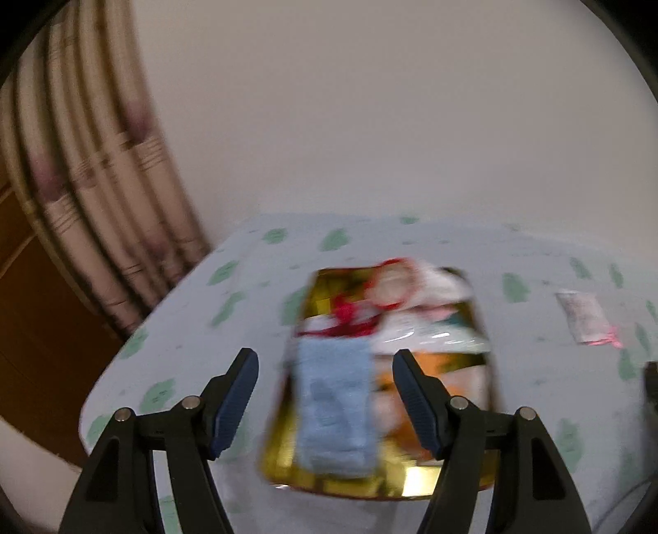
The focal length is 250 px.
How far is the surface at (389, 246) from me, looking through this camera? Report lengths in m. roughly 0.403 meters
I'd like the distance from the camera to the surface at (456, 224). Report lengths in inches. roughly 16.4 inches
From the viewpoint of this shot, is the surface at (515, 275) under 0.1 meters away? no
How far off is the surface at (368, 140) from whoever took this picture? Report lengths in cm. roughly 38.8 centimeters
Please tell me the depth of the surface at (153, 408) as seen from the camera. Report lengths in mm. roughly 222 millimeters
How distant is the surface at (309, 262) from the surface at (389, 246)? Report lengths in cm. roughly 13.4 centimeters
